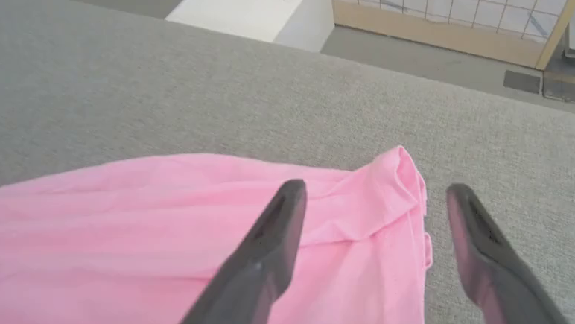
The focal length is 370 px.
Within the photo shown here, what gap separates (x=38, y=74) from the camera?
1.061ft

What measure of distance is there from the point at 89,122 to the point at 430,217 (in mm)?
236

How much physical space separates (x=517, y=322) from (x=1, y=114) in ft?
1.14

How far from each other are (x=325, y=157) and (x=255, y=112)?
0.213 ft

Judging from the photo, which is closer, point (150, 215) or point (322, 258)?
point (322, 258)

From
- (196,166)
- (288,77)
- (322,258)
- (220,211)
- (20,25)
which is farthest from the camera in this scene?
(20,25)

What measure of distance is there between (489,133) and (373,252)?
0.407ft

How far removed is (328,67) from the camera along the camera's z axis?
0.29m

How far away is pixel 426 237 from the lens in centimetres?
18.1

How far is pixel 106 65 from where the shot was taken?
318mm

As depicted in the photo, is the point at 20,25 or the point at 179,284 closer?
the point at 179,284

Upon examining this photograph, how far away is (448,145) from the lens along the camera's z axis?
0.725 feet

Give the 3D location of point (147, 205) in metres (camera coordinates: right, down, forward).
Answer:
(-0.072, 0.023, 0.211)

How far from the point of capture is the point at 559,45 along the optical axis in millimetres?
668

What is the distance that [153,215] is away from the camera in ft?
0.67

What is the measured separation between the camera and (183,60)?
0.31m

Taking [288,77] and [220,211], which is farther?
[288,77]

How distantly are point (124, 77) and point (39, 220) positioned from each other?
130mm

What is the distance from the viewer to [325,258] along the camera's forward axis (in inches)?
6.97

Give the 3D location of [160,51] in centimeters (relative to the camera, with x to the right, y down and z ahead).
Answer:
(-10.1, -9.0, 32.2)

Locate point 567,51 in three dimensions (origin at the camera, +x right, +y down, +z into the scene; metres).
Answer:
(0.532, -0.214, 0.608)

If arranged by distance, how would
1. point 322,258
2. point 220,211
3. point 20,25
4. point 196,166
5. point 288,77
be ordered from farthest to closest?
1. point 20,25
2. point 288,77
3. point 196,166
4. point 220,211
5. point 322,258

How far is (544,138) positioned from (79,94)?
0.33m
